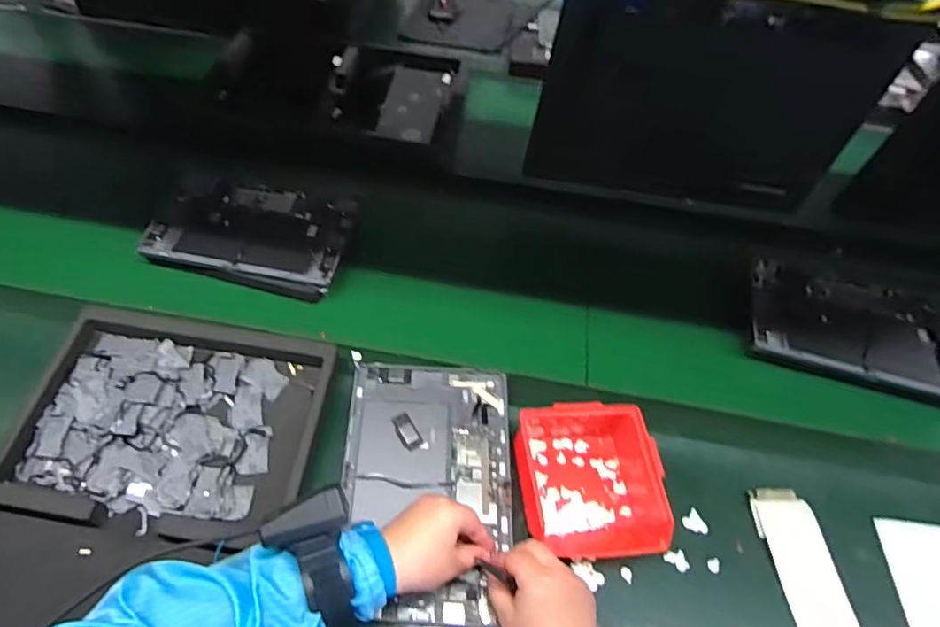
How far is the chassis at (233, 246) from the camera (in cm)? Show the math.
Edge pixels: (160, 208), (343, 253)
Physical span ≈ 25.2 cm
Span in pixels = √((343 - 160)² + (253 - 208)²) = 188 px
Focal length ≈ 540 px
Depth = focal length × physical span / span in pixels = 540 × 25.2 / 188 = 72.4 cm
